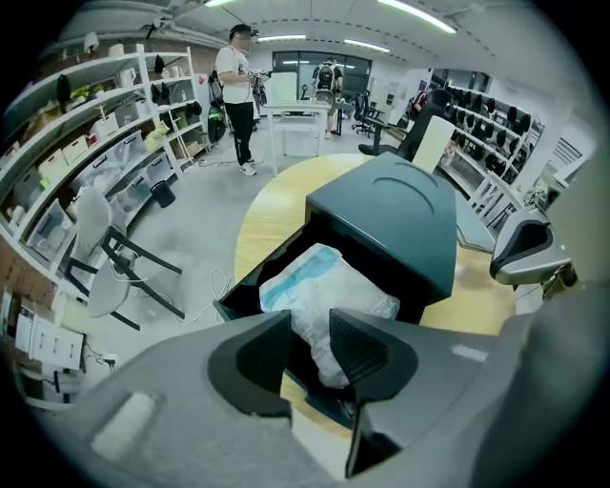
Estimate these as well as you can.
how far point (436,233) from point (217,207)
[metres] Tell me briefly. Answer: About 1.58 m, straight-line.
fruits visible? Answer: No
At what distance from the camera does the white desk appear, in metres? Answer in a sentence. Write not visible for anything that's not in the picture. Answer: I'd say 1.39 m.
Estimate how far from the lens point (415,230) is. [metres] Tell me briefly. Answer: About 0.11 m from the camera.
